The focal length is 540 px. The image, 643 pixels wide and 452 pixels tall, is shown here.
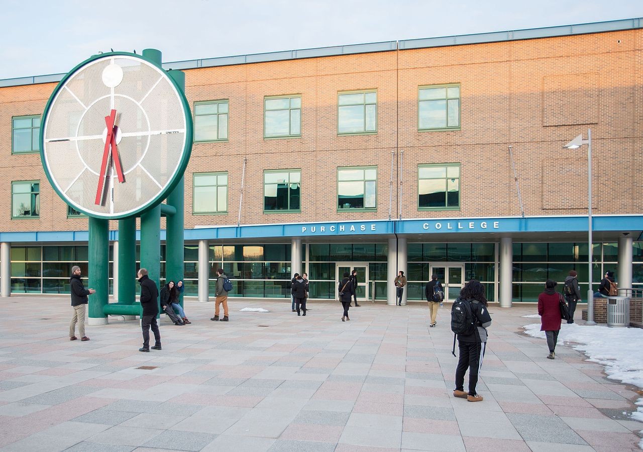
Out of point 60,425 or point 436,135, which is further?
point 436,135

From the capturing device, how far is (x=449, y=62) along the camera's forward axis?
26.7 m

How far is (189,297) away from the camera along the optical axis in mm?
31312

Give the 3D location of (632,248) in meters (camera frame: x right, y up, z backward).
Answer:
(14.51, -1.06, -25.12)

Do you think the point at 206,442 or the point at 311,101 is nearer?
the point at 206,442

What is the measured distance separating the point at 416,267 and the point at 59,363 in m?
21.6

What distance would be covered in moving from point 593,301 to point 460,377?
38.0 feet

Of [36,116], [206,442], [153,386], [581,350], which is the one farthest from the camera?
[36,116]

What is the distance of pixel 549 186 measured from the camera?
2522 centimetres

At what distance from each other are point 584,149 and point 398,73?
379 inches

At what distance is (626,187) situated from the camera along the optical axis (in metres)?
24.5

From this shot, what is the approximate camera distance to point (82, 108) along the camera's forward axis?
686 inches

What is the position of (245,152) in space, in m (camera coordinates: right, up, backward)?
(-4.13, 4.00, -29.36)

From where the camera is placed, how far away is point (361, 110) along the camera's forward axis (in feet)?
91.0

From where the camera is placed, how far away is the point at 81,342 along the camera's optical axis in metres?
13.1

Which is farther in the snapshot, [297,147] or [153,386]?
[297,147]

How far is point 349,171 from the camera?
90.9 feet

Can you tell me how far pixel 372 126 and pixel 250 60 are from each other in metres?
7.77

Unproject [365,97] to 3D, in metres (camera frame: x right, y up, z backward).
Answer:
(2.27, 6.64, -27.77)

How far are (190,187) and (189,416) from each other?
24355 millimetres

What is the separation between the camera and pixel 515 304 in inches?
1097

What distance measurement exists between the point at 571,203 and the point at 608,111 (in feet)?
15.1

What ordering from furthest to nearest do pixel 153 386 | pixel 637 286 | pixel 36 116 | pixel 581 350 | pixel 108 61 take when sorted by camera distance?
pixel 36 116 → pixel 637 286 → pixel 108 61 → pixel 581 350 → pixel 153 386
